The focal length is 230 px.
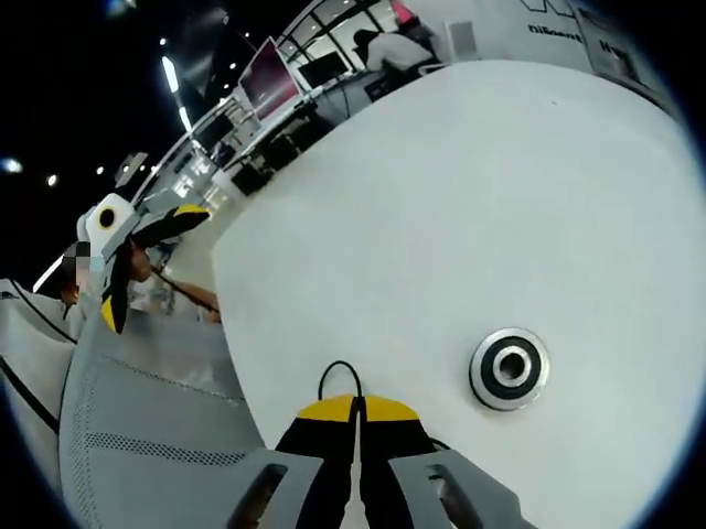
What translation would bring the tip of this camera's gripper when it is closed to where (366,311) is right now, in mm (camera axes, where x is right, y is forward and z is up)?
(4, 42, 40)

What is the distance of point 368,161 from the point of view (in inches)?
11.84

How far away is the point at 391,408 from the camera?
87mm

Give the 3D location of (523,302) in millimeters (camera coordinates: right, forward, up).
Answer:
(101, 113, -13)

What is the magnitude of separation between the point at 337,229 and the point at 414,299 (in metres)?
0.125

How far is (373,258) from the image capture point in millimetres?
193

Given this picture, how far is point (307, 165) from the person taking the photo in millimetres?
425

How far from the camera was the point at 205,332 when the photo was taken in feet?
0.840

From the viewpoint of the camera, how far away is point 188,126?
3269 millimetres

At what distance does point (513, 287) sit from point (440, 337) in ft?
0.188

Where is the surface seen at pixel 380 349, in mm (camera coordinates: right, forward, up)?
(16, 146, -44)

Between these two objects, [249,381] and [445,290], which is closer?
[445,290]

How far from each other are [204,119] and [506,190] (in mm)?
6000

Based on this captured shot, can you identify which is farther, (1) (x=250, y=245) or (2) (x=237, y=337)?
(1) (x=250, y=245)

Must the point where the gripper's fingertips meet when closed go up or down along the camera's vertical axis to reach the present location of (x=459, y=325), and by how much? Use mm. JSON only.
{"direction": "up", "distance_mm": 35}

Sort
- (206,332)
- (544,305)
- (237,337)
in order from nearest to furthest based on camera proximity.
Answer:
(544,305) < (237,337) < (206,332)

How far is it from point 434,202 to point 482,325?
12.3cm

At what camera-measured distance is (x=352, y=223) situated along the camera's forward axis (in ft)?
0.769

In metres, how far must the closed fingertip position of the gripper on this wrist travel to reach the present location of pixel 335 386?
0.029

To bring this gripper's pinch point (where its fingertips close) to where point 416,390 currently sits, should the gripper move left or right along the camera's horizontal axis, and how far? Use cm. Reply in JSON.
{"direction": "right", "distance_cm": 3.1}

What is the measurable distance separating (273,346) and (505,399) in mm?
184

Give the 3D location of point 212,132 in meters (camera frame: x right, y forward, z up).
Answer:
(-2.104, 2.413, 2.188)

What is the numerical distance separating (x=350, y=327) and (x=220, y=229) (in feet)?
13.071

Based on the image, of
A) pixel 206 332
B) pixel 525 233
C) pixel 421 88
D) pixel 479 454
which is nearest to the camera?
pixel 479 454

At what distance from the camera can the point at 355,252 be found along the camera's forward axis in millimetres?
206

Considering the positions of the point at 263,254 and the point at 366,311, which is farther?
the point at 263,254

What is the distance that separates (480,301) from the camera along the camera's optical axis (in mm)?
129
